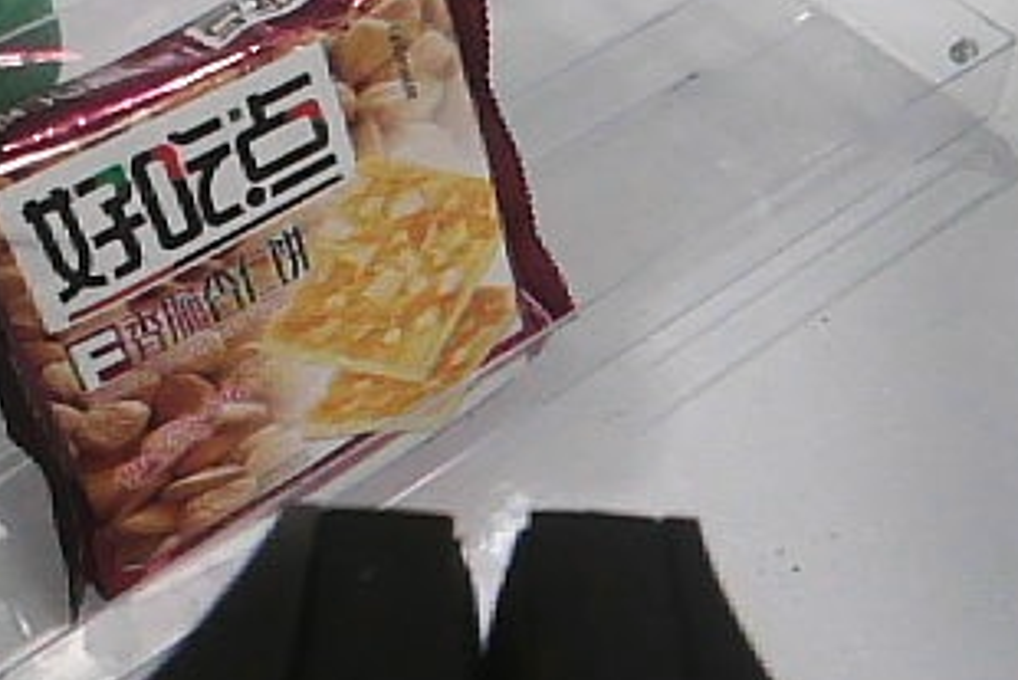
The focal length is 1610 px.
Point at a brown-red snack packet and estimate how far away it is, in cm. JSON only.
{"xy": [238, 254], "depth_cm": 35.9}
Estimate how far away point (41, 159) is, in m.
0.329
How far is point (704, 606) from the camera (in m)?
0.102
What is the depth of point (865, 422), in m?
0.437
